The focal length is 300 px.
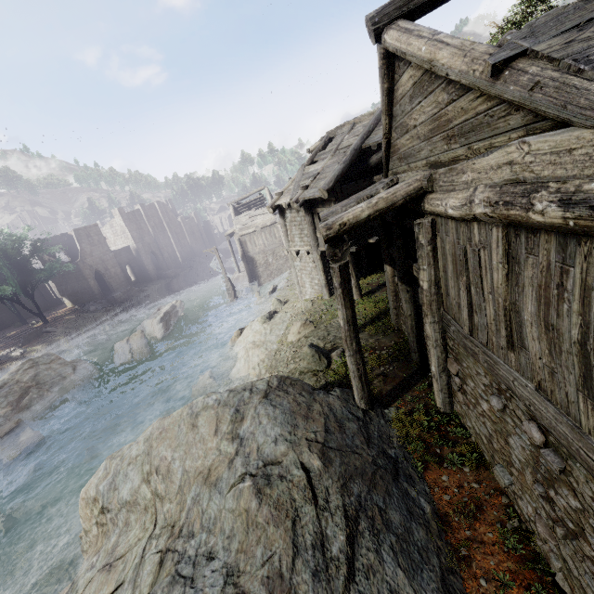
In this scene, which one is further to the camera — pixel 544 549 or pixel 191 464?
pixel 191 464

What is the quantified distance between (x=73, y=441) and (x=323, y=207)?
59.1ft

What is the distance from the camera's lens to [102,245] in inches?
1713

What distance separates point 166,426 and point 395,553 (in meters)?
5.46

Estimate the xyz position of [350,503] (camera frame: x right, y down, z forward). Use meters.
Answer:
(0.92, 3.57, 5.14)

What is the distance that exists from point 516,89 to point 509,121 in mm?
414

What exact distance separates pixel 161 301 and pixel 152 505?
38.5m

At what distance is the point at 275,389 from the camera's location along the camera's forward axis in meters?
7.88

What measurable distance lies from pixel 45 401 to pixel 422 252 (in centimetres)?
2322

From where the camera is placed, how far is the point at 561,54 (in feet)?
8.45

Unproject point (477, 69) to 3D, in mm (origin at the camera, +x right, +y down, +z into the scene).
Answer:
(1993, -2516, 3279)

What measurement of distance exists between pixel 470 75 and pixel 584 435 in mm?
4054

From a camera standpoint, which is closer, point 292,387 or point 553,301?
point 553,301

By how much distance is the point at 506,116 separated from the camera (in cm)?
322

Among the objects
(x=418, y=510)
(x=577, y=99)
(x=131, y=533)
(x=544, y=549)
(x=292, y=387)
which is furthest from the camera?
(x=292, y=387)

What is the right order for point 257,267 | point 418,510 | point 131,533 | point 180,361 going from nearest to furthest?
point 418,510 → point 131,533 → point 180,361 → point 257,267

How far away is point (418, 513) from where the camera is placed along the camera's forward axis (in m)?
5.27

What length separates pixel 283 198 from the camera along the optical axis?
16.9 metres

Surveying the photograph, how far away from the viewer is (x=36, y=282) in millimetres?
34969

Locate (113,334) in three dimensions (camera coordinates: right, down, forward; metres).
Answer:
(-19.77, 4.05, 32.03)

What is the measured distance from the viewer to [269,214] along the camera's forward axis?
32.4 metres

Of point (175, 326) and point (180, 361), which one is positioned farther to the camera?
point (175, 326)

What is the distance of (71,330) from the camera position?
3391 centimetres
